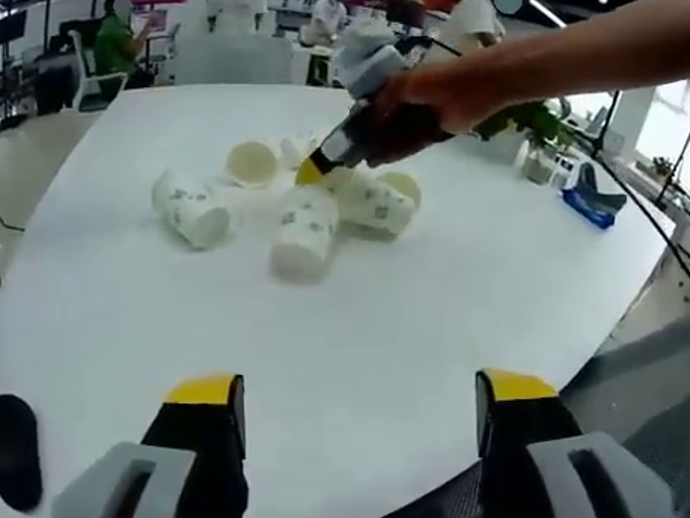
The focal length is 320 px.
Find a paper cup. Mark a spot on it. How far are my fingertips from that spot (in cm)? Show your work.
Where the fingertips would meet: at (352, 351), depth ≈ 12.4 cm
Paper cup: at (311, 210), depth ≈ 33.3 cm
Forward = object depth - fingertip depth = 33.3 - 12.4 = 20.9 cm
Right of the fingertips ≈ -4.8 cm
Down from the fingertips ≈ -7.0 cm
Straight-line distance = √(forward² + right² + down²) = √(20.9² + (-4.8)² + (-7.0)²) = 22.6 cm
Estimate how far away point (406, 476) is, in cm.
18.8
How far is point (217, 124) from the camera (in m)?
0.652
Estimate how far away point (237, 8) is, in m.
1.727
